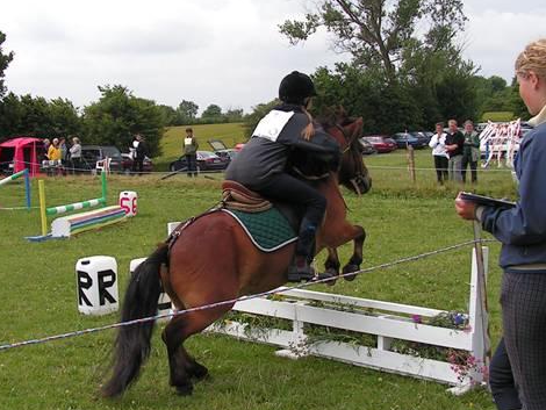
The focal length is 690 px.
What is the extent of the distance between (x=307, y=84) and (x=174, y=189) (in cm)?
1500

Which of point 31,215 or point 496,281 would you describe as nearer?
point 496,281

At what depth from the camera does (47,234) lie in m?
13.2

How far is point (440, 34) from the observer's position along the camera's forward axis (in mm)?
57195

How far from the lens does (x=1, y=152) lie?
36.9 metres

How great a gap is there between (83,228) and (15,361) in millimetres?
7659

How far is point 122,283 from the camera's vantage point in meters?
9.25

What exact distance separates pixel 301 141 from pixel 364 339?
5.67ft

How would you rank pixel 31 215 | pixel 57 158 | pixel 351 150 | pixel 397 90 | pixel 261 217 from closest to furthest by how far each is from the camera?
pixel 261 217
pixel 351 150
pixel 31 215
pixel 57 158
pixel 397 90

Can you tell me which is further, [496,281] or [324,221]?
[496,281]

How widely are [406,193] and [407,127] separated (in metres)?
40.9

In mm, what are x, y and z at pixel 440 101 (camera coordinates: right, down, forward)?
(14666, -9071, 61717)

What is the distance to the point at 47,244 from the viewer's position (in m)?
12.4

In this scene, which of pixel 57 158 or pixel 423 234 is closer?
pixel 423 234

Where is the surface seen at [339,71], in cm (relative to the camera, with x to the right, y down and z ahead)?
(537, -1081, 5636)

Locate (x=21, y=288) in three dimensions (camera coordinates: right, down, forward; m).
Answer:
(-3.26, 1.09, 8.80)

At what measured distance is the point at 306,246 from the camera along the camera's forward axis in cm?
535

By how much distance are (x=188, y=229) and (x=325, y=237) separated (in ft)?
4.16

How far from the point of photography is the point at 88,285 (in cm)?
725

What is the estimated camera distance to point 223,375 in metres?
5.53

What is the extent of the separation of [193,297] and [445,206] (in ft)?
36.0

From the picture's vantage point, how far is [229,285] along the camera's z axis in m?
4.96

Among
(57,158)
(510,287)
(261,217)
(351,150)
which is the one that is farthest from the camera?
(57,158)
